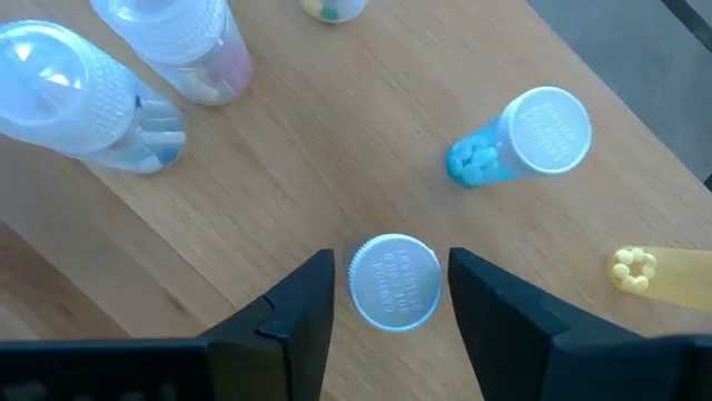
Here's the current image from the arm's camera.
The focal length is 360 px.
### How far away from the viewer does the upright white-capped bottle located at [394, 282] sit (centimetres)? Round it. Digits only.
10

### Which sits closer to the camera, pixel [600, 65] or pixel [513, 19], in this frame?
pixel [513, 19]

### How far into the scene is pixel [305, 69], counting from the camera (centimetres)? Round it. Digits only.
16

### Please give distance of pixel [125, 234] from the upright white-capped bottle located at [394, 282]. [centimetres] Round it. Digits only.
27

